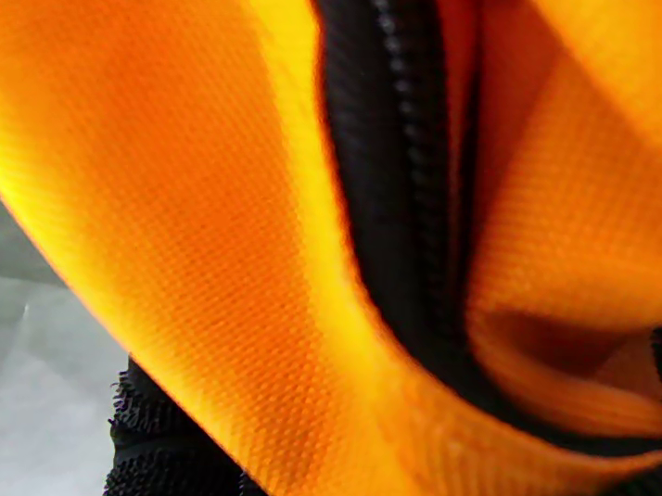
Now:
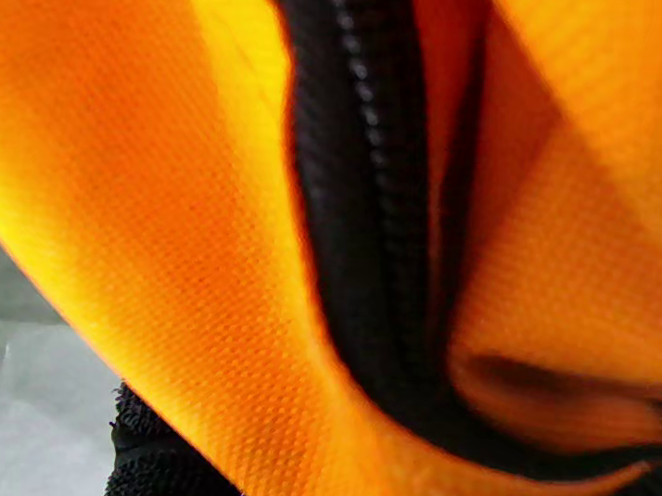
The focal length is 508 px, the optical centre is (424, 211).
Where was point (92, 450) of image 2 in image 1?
[96, 412]
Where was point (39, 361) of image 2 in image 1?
[54, 322]
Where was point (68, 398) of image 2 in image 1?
[78, 359]
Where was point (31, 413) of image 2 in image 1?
[43, 371]
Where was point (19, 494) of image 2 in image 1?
[26, 447]
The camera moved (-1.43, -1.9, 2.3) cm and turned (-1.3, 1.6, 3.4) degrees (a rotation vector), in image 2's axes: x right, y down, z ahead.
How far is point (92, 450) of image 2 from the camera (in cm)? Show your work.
In image 1: (96, 412)
Lens distortion: small
Corrected for the turn = (96, 412) rotated by (1.3, -1.6, -3.4) degrees = (91, 422)
Parallax in y = 422 - 450 = -28 px
Pixels from centre = 422 - 211 = 211 px
Depth = (focal length * move down - pixels from centre * move ahead) / parallax = (508 * (-1.9) - 211 * 2.3) / (-28) = (-965.2 - 485.3) / (-28) = -1450.5 / (-28) = 51.8 cm
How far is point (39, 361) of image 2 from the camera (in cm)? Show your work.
In image 1: (54, 322)
Lens distortion: small
Corrected for the turn = (54, 322) rotated by (1.3, -1.6, -3.4) degrees = (41, 335)
Parallax in y = 335 - 361 = -26 px
Pixels from centre = 335 - 211 = 124 px
Depth = (focal length * move down - pixels from centre * move ahead) / parallax = (508 * (-1.9) - 124 * 2.3) / (-26) = (-965.2 - 285.2) / (-26) = -1250.4 / (-26) = 48.1 cm
